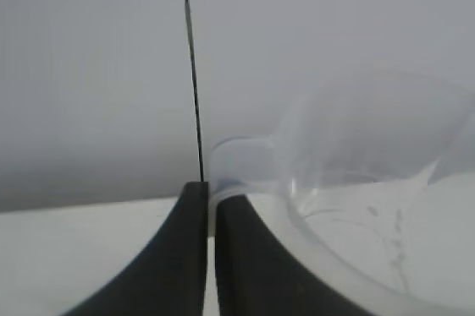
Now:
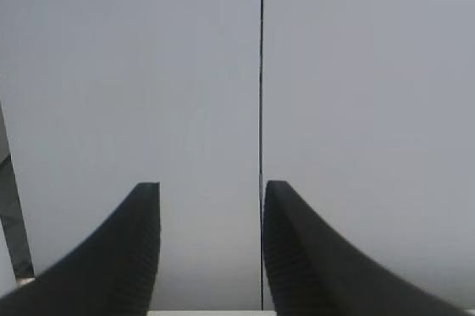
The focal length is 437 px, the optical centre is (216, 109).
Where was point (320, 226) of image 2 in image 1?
on the gripper
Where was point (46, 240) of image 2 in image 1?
out of view
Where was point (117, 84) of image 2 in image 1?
out of view
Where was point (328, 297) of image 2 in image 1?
on the gripper
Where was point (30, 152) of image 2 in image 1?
out of view
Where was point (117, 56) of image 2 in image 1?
out of view
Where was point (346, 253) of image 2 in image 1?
on the gripper
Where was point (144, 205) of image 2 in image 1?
on the gripper
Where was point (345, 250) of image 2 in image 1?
on the gripper
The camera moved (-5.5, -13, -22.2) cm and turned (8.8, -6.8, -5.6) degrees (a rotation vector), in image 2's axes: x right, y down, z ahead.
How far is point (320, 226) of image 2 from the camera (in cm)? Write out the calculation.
In image 1: it moves with the camera, so can't triangulate
Depth by eye ≈ 9.4 cm
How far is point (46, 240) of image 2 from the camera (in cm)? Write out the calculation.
In image 1: out of view, so can't triangulate
Depth by eye ≈ 70.8 cm
